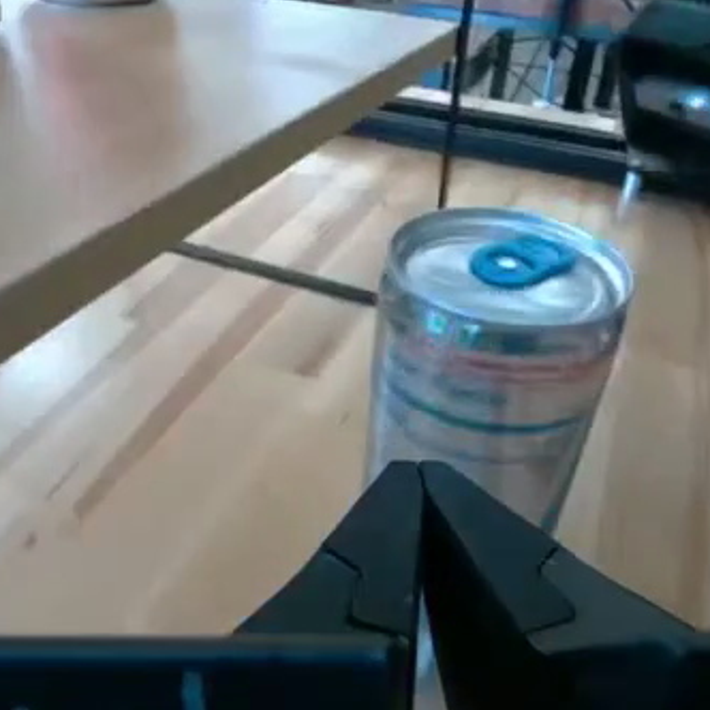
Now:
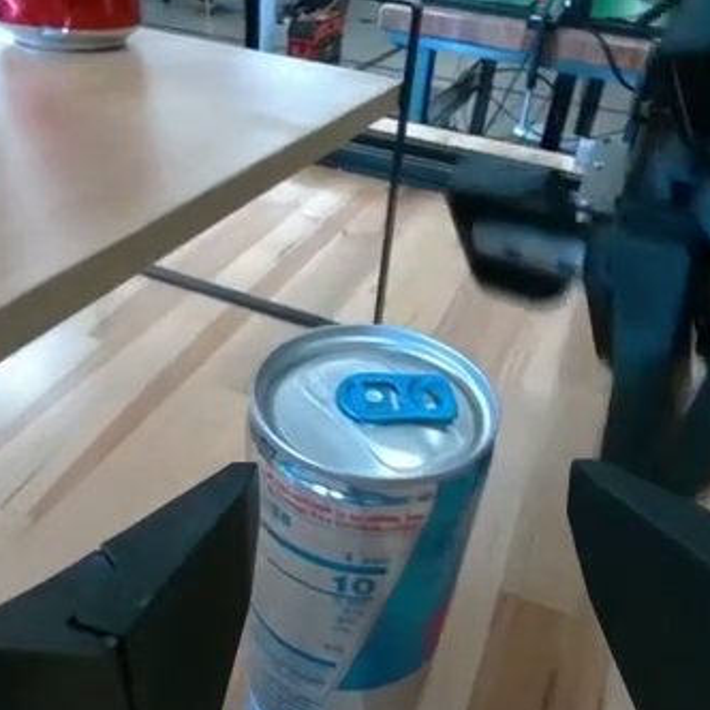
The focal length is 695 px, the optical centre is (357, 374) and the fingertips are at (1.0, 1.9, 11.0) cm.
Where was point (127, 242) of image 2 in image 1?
[176, 196]
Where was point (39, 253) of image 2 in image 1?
[79, 208]
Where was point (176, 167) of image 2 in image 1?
[222, 117]
